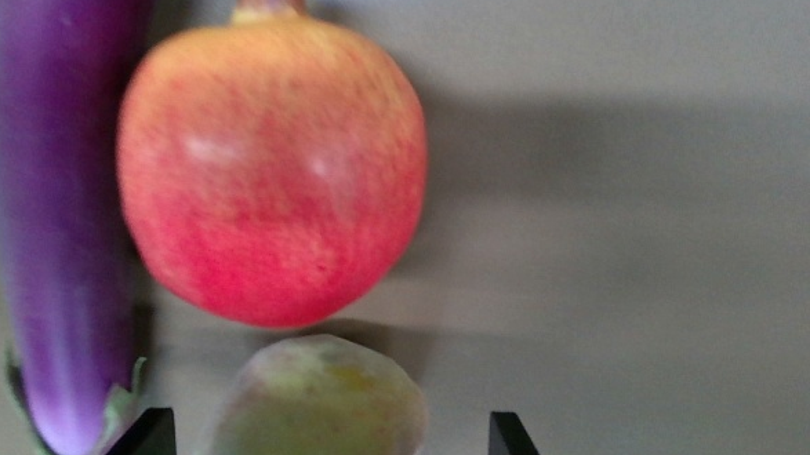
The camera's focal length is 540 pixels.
1. how much to nudge the hand left or right for the pomegranate at (x=272, y=144)
[cm]
0.9 left
2. Robot, how far up or down in your own frame do you need to shift to line up with the pomegranate at (x=272, y=144) in cm?
8.3 up
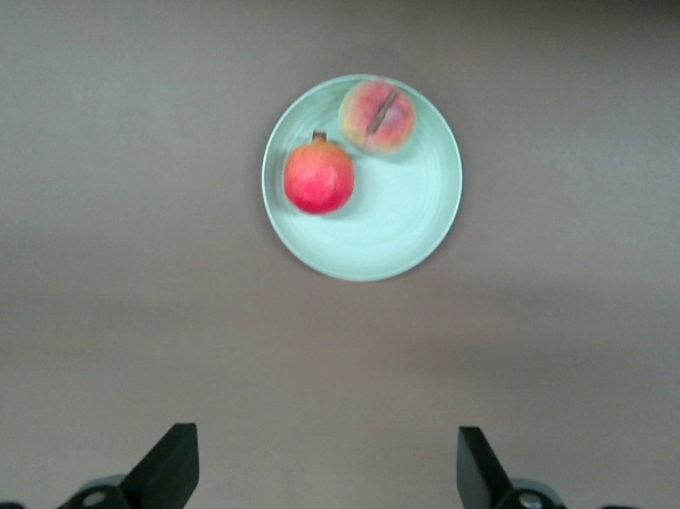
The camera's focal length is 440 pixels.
3. how much to nudge the hand left or right for the peach at (x=376, y=114)
[cm]
3.0 right
4. Robot, how far up or down in your own frame do you need to shift to line up with the peach at (x=376, y=114) in cm?
19.1 up
